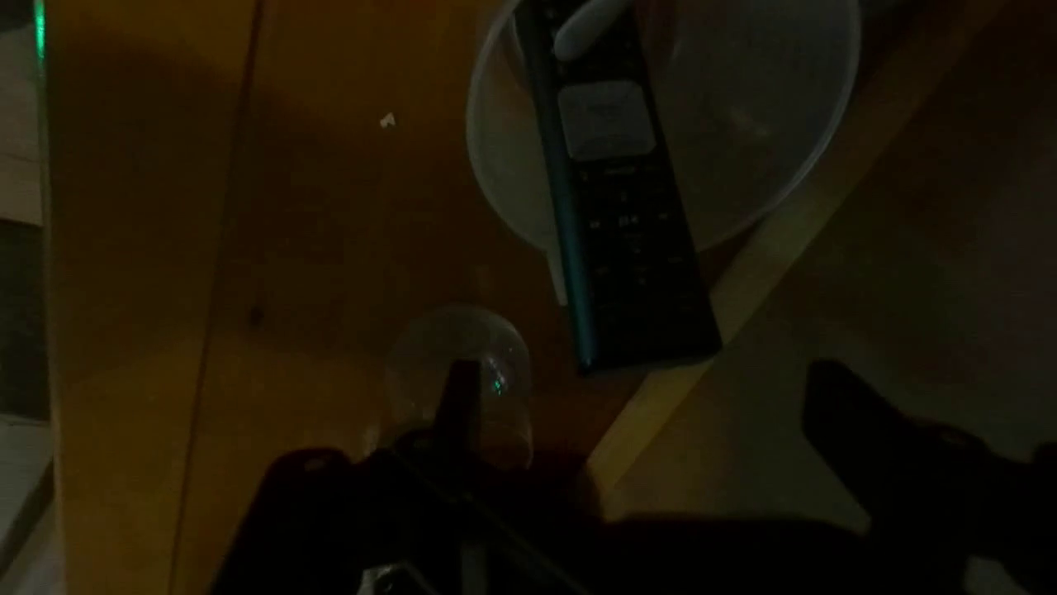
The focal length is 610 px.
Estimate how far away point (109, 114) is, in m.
0.29
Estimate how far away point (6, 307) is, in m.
1.37
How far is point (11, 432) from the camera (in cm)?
158.5
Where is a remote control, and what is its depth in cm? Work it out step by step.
Position in the image: (640, 308)
Opposite edges: (551, 191), (672, 168)
Apparent size = √((672 - 551)² + (191 - 168)²) = 123 px
Physical size ≈ 4.6 cm
Distance = focal length × physical size / apparent size = 610 × 4.6 / 123 = 22.8 cm
